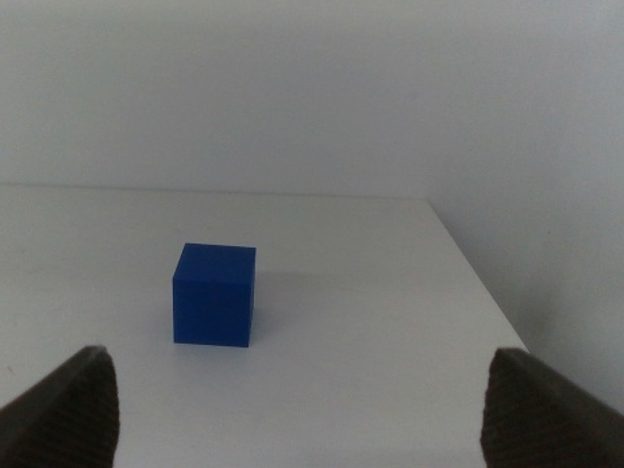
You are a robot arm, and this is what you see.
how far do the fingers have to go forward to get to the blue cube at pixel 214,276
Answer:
26.1 cm
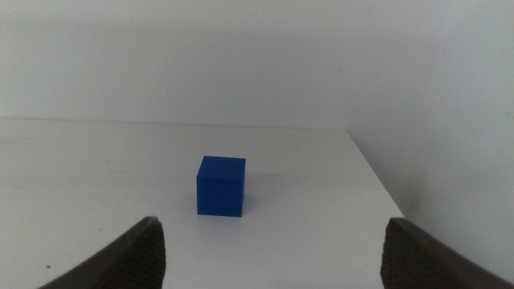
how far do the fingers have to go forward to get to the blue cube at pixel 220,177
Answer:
25.7 cm
